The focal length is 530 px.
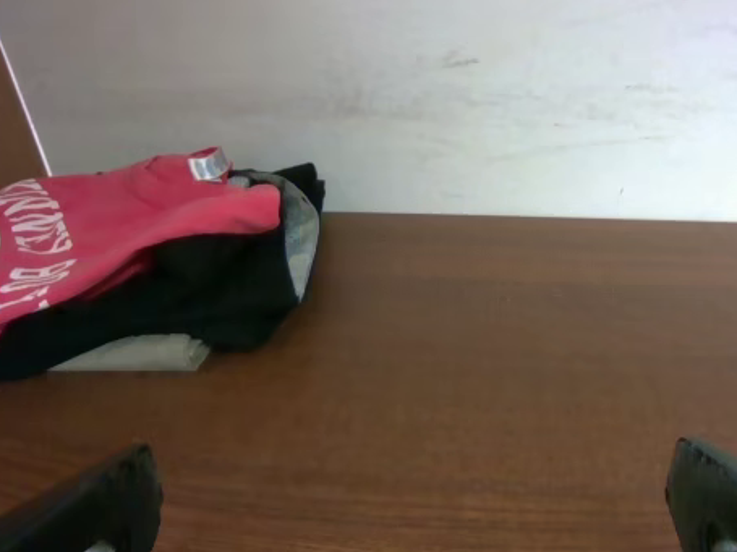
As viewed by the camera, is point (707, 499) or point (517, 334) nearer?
point (707, 499)

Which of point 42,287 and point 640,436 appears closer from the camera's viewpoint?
point 640,436

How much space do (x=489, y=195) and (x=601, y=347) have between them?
0.271m

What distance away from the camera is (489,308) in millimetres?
449

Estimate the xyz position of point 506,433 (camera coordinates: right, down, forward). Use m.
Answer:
(0.088, 0.100, 0.326)

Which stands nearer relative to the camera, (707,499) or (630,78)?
(707,499)

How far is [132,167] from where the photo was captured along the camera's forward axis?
56.6 cm

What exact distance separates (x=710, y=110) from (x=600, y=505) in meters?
0.445

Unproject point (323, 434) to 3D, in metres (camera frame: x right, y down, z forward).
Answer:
(-0.028, 0.102, 0.340)

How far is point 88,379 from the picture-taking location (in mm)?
415

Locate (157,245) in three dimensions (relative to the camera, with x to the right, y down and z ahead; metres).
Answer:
(-0.156, -0.023, 0.410)

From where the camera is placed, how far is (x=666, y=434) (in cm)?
31.0

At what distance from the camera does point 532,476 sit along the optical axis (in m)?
0.294

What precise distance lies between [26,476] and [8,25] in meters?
0.536

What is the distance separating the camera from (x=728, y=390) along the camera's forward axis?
338 mm

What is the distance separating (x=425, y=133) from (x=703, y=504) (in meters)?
0.550

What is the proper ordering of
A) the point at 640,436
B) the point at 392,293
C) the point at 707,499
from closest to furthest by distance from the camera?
1. the point at 707,499
2. the point at 640,436
3. the point at 392,293

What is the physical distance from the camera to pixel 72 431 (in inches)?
14.41

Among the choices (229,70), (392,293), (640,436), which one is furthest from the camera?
(229,70)

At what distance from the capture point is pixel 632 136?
543 millimetres

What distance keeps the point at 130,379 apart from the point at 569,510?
0.320m

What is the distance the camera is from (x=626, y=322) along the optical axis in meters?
0.414

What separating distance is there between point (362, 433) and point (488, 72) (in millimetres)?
398
